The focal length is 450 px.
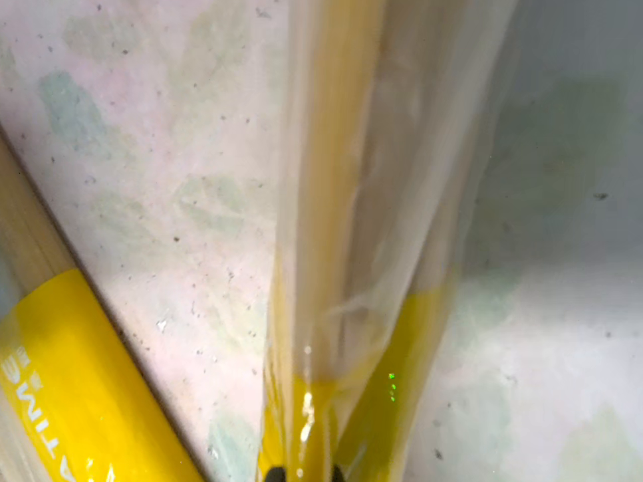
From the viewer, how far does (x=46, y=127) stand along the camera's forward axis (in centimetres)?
20.5

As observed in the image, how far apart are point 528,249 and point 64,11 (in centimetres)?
19.1

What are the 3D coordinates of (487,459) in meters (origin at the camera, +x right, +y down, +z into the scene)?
(0.052, 0.064, 0.146)

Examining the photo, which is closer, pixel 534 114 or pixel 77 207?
pixel 534 114

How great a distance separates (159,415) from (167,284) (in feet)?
0.215

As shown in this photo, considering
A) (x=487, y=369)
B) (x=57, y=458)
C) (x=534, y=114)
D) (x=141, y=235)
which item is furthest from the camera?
(x=57, y=458)

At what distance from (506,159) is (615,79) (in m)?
0.027

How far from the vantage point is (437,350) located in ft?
0.466

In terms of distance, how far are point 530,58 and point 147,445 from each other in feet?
0.688

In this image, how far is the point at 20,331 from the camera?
21.3cm

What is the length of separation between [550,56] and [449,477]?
0.124 metres

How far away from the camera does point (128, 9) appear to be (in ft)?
0.529

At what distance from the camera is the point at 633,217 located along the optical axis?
10.9 centimetres

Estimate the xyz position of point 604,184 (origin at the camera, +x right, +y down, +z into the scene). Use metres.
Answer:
(0.066, -0.013, 0.110)

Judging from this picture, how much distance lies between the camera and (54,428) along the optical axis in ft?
0.715

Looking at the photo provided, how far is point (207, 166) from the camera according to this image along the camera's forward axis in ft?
0.541

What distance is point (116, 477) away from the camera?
0.208 metres

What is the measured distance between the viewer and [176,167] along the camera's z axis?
17.3 centimetres

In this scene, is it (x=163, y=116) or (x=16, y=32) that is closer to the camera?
(x=163, y=116)

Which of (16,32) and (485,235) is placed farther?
(16,32)

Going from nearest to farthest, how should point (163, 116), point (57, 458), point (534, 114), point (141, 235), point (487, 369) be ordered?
point (534, 114) < point (487, 369) < point (163, 116) < point (141, 235) < point (57, 458)

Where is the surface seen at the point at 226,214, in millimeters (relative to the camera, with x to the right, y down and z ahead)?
(-36, -9, 167)

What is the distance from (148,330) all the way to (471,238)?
6.11 inches
